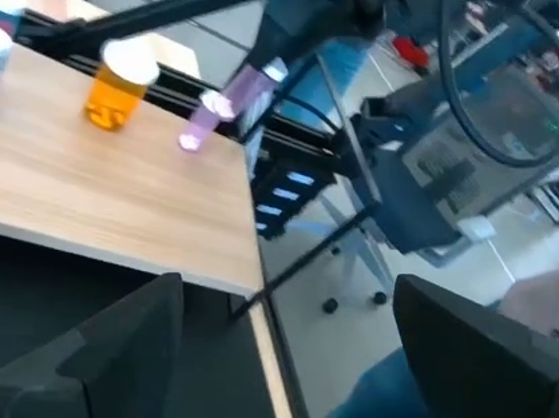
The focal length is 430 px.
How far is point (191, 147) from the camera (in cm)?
43.5
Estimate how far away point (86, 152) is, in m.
0.35
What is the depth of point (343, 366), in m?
1.71
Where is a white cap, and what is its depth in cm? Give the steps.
Location: (127, 52)
Edge pixels: (102, 60), (155, 60)
Span in the image = 155 - 102 = 53 px
Real span ~ 4.6 cm
Depth = focal length * real span / span in the image = 430 * 4.6 / 53 = 37.3 cm
